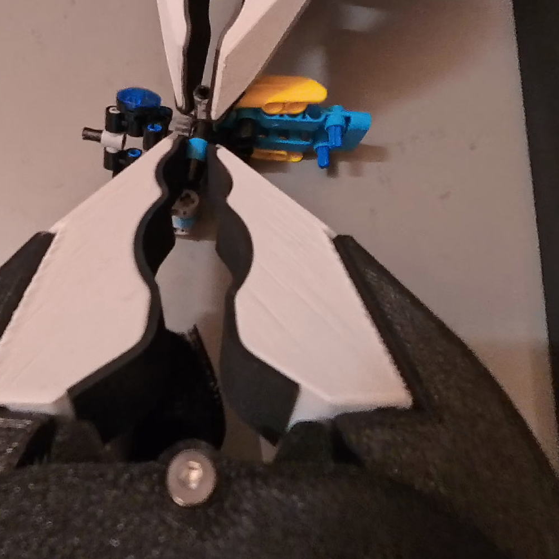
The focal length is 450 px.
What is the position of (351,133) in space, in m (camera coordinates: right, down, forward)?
(0.026, -0.056, 0.167)

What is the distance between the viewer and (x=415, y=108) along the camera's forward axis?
0.663 feet

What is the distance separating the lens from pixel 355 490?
0.059 metres

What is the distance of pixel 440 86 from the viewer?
0.680 ft

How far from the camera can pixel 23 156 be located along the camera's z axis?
0.165 meters

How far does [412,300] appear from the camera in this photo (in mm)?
88

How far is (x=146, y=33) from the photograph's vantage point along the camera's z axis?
0.616 ft

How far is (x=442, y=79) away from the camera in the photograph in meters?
0.208

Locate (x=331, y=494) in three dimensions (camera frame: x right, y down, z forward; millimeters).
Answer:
(5, 23, 58)

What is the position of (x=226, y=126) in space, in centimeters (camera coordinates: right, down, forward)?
(-2.0, -5.7, 15.6)

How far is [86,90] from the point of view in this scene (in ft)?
0.579

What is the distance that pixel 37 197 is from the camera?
0.163 meters
